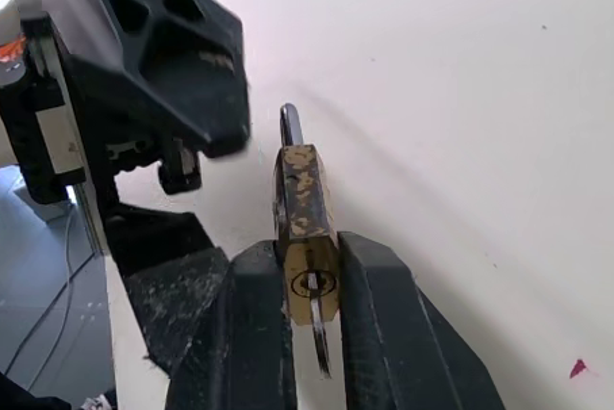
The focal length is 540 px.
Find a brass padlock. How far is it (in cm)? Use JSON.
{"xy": [303, 234], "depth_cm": 9.1}
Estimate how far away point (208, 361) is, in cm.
6.6
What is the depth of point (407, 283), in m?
0.076
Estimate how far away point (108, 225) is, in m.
0.164
